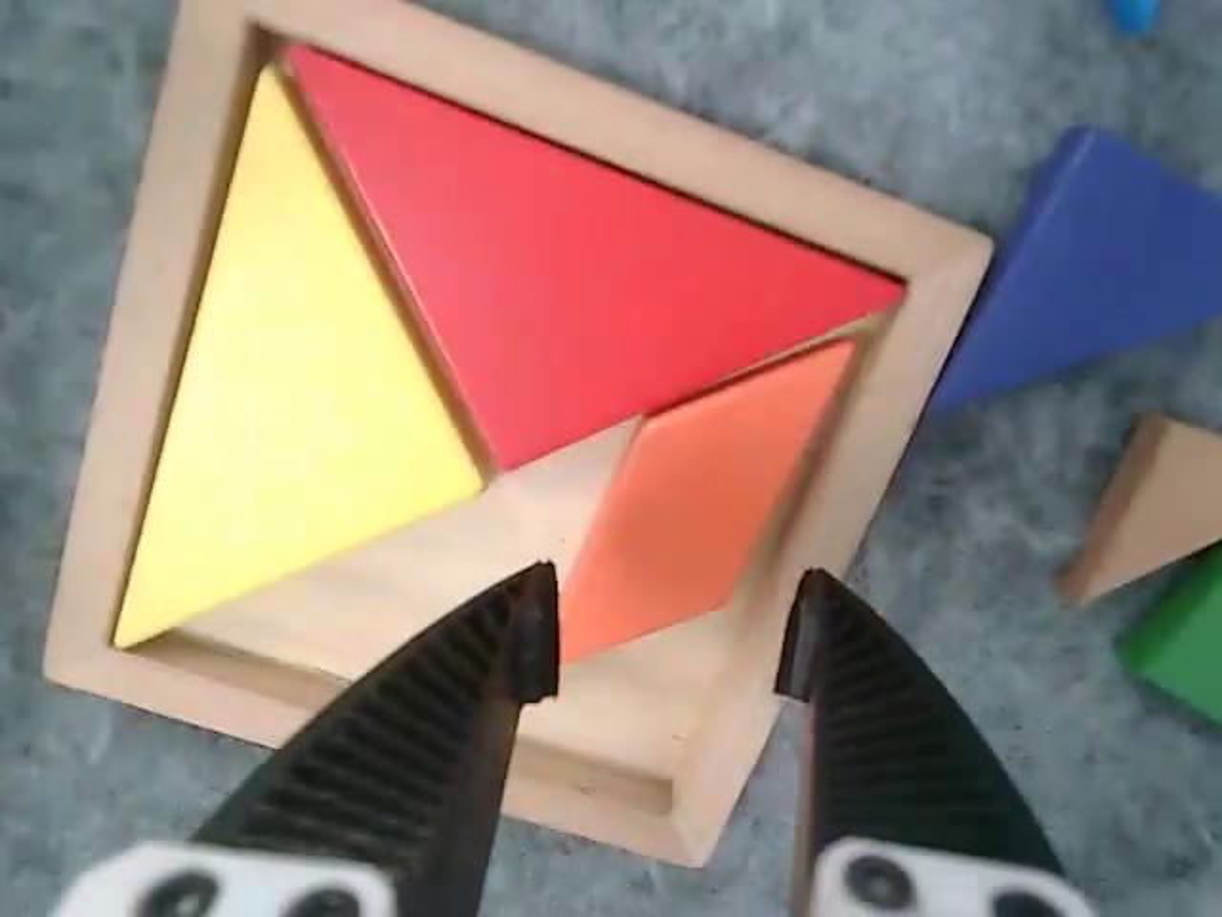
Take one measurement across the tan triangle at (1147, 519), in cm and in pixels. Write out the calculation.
Physical span: about 1.8 cm
Edges: (1104, 498), (1202, 548)
Span in the image = sqrt((1202 - 1104)^2 + (548 - 498)^2) = 110 px
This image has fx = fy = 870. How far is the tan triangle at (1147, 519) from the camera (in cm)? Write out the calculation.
Distance = focal length * physical span / span in the image = 870 * 1.8 / 110 = 14.2 cm
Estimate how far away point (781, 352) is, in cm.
13.5
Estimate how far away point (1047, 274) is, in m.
0.13
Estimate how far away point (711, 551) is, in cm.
14.2
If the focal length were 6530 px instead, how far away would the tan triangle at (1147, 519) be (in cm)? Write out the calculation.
Distance = focal length * physical span / span in the image = 6530 * 1.8 / 110 = 106.9 cm
